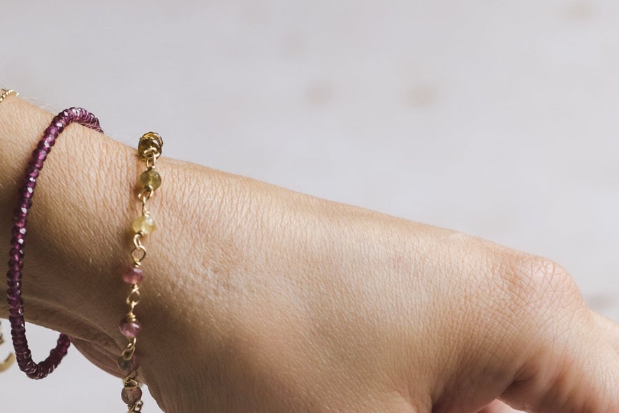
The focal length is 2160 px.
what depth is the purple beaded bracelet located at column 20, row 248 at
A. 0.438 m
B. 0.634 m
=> A
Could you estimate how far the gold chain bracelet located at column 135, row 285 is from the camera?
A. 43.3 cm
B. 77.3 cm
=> A
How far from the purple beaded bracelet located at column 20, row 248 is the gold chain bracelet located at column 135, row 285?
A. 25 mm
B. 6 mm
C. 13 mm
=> A
